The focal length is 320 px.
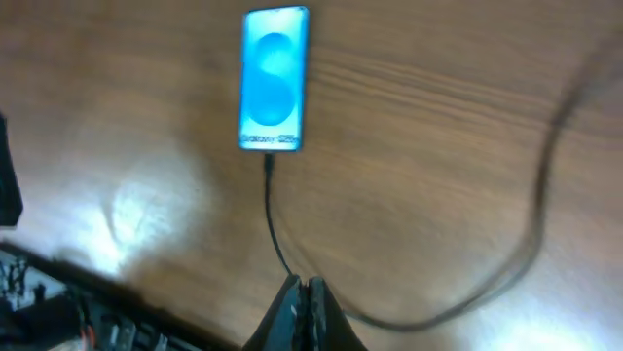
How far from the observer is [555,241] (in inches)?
11.15

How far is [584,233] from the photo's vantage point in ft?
0.910

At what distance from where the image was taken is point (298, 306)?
72mm

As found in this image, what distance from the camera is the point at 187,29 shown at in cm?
39.2

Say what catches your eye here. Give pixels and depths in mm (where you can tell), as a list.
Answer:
- cable (271, 219)
- phone (274, 78): 350 mm

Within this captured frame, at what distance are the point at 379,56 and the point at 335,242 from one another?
201 mm

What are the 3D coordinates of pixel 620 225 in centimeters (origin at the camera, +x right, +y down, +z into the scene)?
(26.9, 4.4, 27.1)

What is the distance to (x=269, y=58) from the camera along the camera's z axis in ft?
1.154

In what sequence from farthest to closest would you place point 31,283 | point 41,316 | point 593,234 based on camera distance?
1. point 31,283
2. point 41,316
3. point 593,234

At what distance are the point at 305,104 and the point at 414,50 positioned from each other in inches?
4.91

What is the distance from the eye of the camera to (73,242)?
1.447 ft

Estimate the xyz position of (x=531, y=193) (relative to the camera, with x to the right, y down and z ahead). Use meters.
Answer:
(0.205, 0.017, 0.289)

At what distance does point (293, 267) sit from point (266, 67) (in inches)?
8.83

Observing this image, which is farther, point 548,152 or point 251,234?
point 251,234

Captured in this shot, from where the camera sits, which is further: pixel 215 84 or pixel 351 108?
pixel 215 84

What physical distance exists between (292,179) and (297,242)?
6.9 cm

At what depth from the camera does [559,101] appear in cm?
28.3

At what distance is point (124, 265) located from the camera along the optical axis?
16.38 inches
